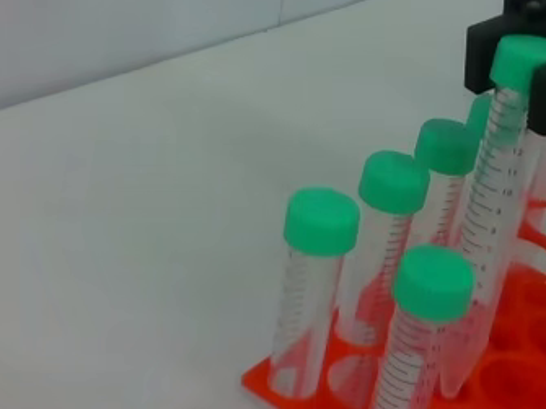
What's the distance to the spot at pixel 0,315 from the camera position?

40 cm

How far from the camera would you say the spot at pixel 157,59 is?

62 cm

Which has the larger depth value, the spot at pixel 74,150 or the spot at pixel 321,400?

the spot at pixel 74,150

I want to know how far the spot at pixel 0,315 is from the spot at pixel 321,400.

15 cm

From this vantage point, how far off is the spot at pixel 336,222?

27 cm

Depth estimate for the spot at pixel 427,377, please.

28 cm

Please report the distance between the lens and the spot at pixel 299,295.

29 cm

